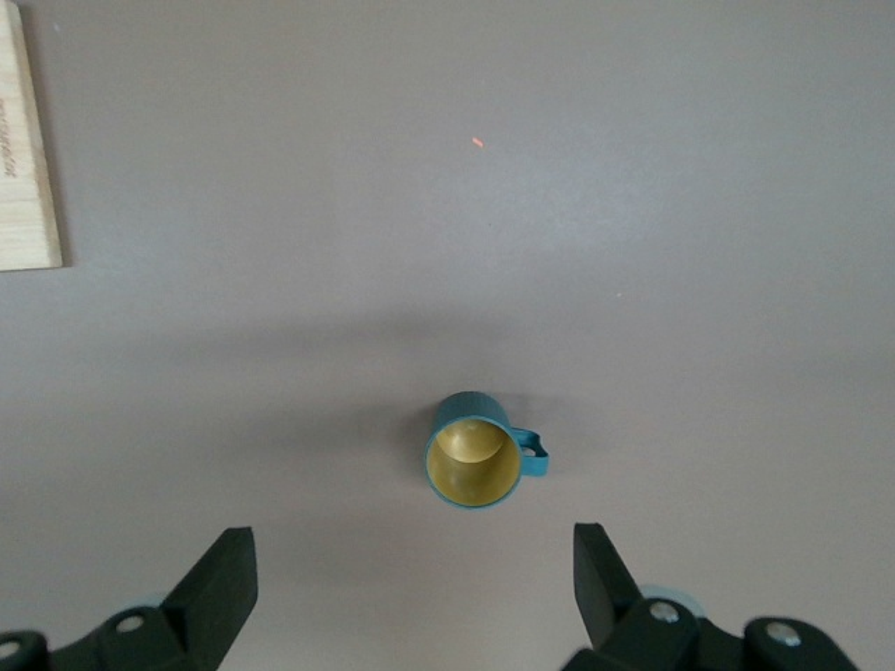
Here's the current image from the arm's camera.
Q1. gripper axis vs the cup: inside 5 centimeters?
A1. no

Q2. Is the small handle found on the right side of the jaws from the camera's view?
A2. yes

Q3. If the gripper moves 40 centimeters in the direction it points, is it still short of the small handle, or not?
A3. no

